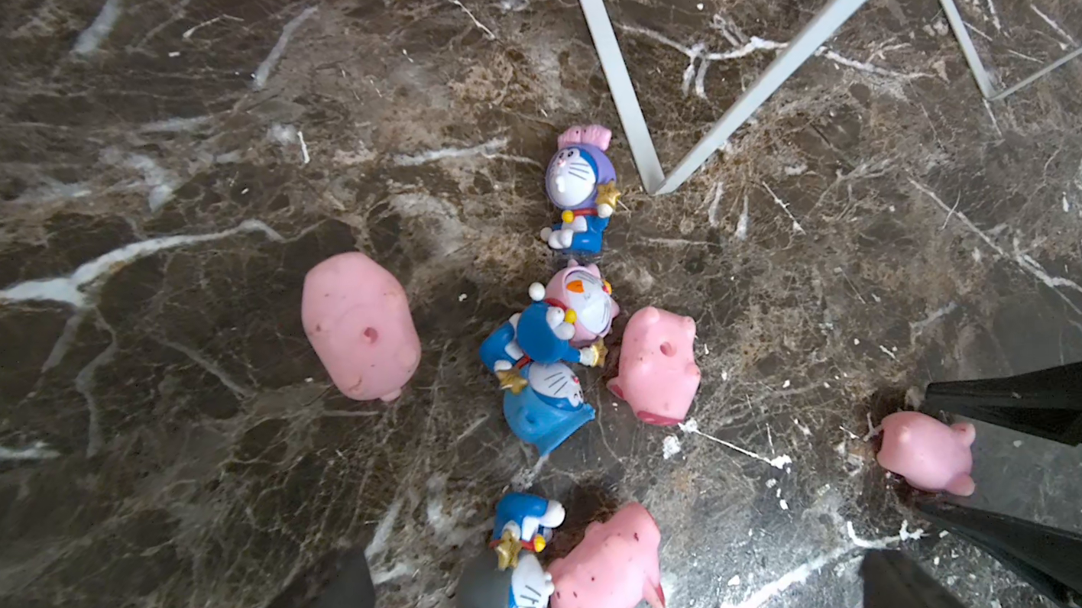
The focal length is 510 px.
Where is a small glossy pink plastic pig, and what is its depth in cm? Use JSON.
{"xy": [926, 447], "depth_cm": 24.0}
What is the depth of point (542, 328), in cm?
17.7
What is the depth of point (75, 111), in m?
0.174
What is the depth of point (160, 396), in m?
0.164
